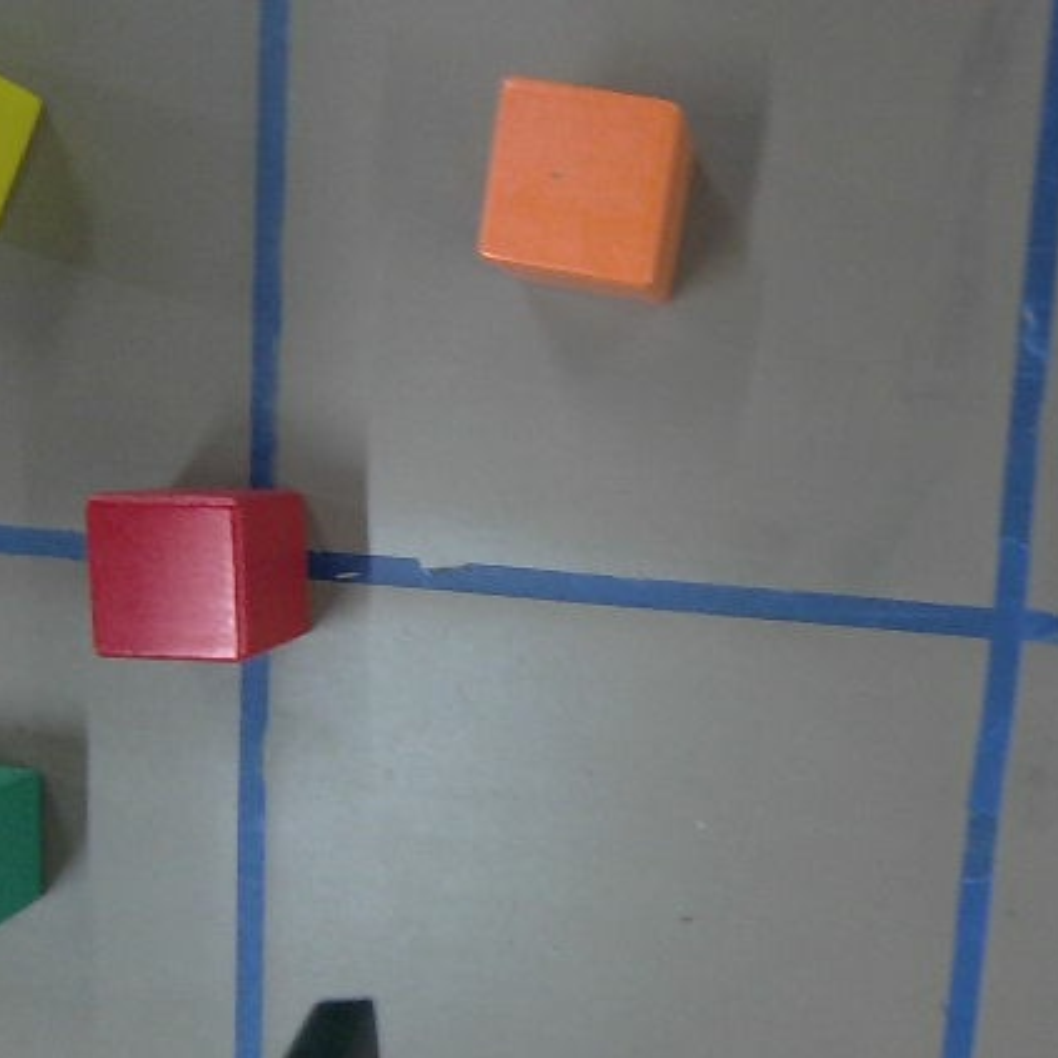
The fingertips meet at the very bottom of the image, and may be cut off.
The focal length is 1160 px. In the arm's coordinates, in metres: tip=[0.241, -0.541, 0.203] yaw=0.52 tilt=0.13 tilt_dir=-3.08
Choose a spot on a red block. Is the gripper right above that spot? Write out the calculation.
Red block: pixel (196, 574)
Going straight down, the gripper lands at: (757, 749)
Gap right in the image ≈ -0.155 m
Gap up in the image ≈ 0.059 m
Image right, in the arm's axes = (cos(yaw), sin(yaw)) = (cos(0.52), sin(0.52)) = (0.868, 0.497)
Image up, in the arm's axes = (-sin(yaw), cos(yaw)) = (-0.497, 0.868)
Move = gap right * image right + gap up * image up = -0.155 * (0.868, 0.497) + 0.059 * (-0.497, 0.868) = (-0.164, -0.026) m
Target = tip + move = (0.241, -0.541) + (-0.164, -0.026) = (0.077, -0.567) m
Distance to move = sqrt((-0.164)^2 + (-0.026)^2) = 0.166 m
Lined up (within 0.02 m)? 0.166 >= 0.02, so no
